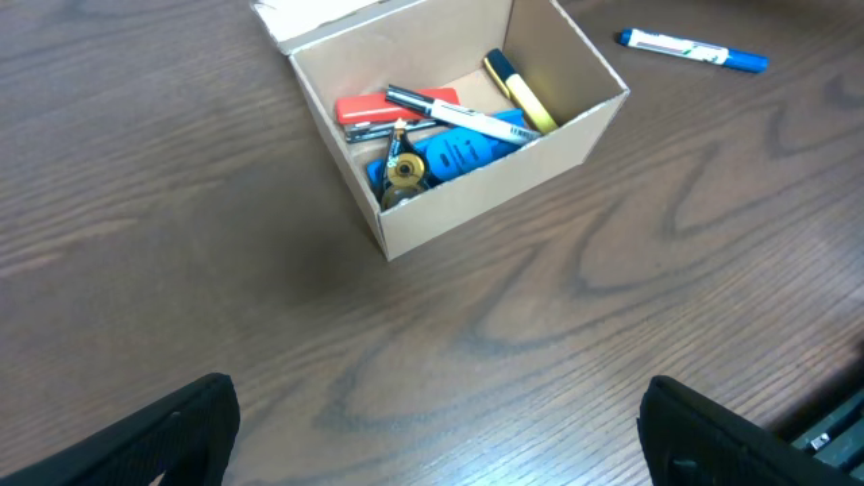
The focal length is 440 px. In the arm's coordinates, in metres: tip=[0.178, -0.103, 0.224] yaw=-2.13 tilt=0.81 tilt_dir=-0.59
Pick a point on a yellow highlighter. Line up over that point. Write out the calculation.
Yellow highlighter: at (508, 80)
Spot straight below the gripper: (422, 405)
Gap right in the image ≈ 0.071 m
Gap up in the image ≈ 0.270 m
Image right, in the arm's axes = (cos(yaw), sin(yaw)) = (cos(-2.13), sin(-2.13)) = (-0.531, -0.848)
Image up, in the arm's axes = (-sin(yaw), cos(yaw)) = (0.848, -0.531)
Move = gap right × image right + gap up × image up = 0.071 × (-0.531, -0.848) + 0.270 × (0.848, -0.531) = (0.191, -0.204) m
Goal = tip + move = (0.178, -0.103) + (0.191, -0.204) = (0.369, -0.307) m
Length of the move = √(0.191² + (-0.204)²) = 0.279 m
Lined up before moving (within 0.02 m)? 0.279 ≥ 0.02, so no
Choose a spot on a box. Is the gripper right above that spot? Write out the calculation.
Box: at (361, 45)
Spot straight below the gripper: (422, 405)
Gap right in the image ≈ -0.050 m
Gap up in the image ≈ 0.245 m
Image right, in the arm's axes = (cos(yaw), sin(yaw)) = (cos(-2.13), sin(-2.13)) = (-0.531, -0.848)
Image up, in the arm's axes = (-sin(yaw), cos(yaw)) = (0.848, -0.531)
Move = gap right × image right + gap up × image up = -0.050 × (-0.531, -0.848) + 0.245 × (0.848, -0.531) = (0.234, -0.088) m
Goal = tip + move = (0.178, -0.103) + (0.234, -0.088) = (0.412, -0.191) m
Length of the move = √(0.234² + (-0.088)²) = 0.250 m
Lined up (within 0.02 m)? 0.250 ≥ 0.02, so no
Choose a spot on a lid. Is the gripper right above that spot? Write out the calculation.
Lid: at (301, 20)
Spot straight below the gripper: (422, 405)
Gap right in the image ≈ -0.120 m
Gap up in the image ≈ 0.337 m
Image right, in the arm's axes = (cos(yaw), sin(yaw)) = (cos(-2.13), sin(-2.13)) = (-0.531, -0.848)
Image up, in the arm's axes = (-sin(yaw), cos(yaw)) = (0.848, -0.531)
Move = gap right × image right + gap up × image up = -0.120 × (-0.531, -0.848) + 0.337 × (0.848, -0.531) = (0.349, -0.077) m
Goal = tip + move = (0.178, -0.103) + (0.349, -0.077) = (0.527, -0.180) m
Length of the move = √(0.349² + (-0.077)²) = 0.357 m
Lined up (within 0.02 m)? 0.357 ≥ 0.02, so no
